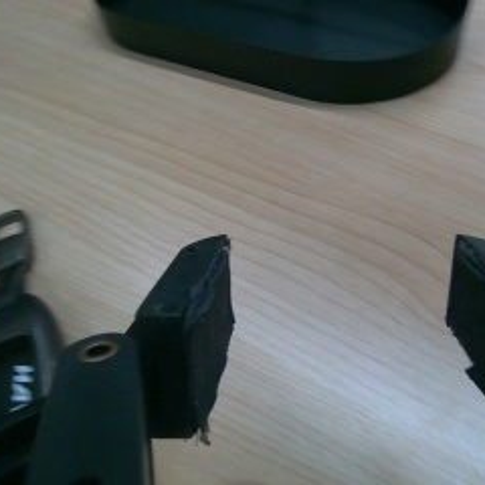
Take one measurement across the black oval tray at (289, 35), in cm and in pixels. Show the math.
Physical span ≈ 22.4 cm
Edge pixels: (138, 51), (455, 51)
Span in pixels = 455 − 138 = 317 px
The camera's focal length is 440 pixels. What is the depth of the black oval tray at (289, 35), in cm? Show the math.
Depth = focal length × physical span ÷ span in pixels = 440 × 22.4 ÷ 317 = 31.1 cm
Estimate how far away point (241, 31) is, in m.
0.34
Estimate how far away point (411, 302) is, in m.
0.19
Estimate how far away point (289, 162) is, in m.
0.25
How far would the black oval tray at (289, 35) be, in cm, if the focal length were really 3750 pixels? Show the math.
Depth = focal length × physical span ÷ span in pixels = 3750 × 22.4 ÷ 317 = 265.0 cm
